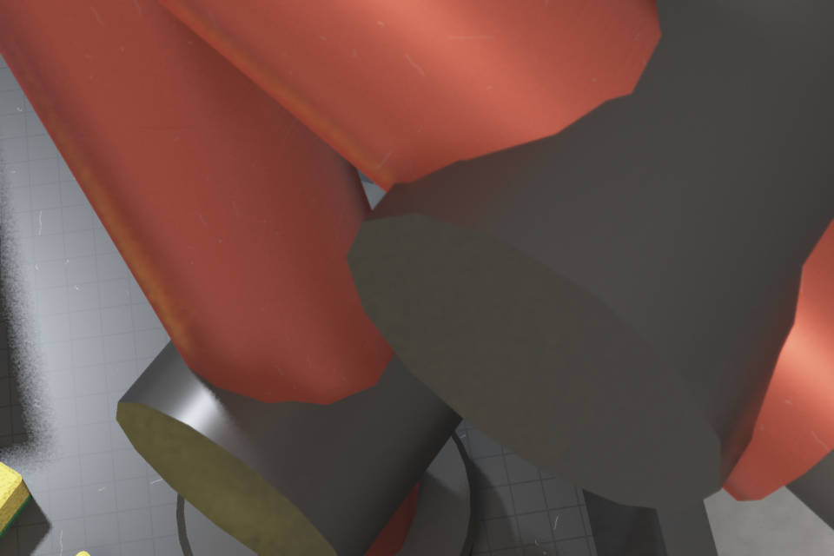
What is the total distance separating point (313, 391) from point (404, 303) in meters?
0.149

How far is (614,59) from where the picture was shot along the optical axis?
0.351 metres

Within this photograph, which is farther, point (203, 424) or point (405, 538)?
point (405, 538)

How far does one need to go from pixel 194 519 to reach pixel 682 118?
0.428 m

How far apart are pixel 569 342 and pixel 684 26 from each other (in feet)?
0.262

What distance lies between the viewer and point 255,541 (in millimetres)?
602

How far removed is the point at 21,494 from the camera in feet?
2.412

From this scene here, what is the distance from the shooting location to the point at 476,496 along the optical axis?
0.727 m

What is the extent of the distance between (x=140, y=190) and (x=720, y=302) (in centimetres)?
18.6

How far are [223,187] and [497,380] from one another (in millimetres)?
108

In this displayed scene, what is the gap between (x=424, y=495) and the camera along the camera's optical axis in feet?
2.371

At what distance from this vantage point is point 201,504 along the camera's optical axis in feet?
1.999

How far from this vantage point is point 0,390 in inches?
30.62

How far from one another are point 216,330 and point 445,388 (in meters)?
0.113

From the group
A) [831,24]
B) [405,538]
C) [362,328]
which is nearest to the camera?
[831,24]

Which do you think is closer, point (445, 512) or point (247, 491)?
point (247, 491)

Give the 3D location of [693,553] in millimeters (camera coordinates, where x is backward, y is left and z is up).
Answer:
(-610, -111, -110)

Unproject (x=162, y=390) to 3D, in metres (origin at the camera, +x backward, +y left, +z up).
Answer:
(-0.544, 0.090, -0.040)

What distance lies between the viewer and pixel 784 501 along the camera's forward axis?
1742 mm

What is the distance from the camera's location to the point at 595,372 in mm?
354

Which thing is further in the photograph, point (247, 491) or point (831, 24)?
point (247, 491)

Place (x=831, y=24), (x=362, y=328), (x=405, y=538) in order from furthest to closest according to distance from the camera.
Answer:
(x=405, y=538)
(x=362, y=328)
(x=831, y=24)

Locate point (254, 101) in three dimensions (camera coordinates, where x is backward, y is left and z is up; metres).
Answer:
(-0.433, 0.046, 0.050)
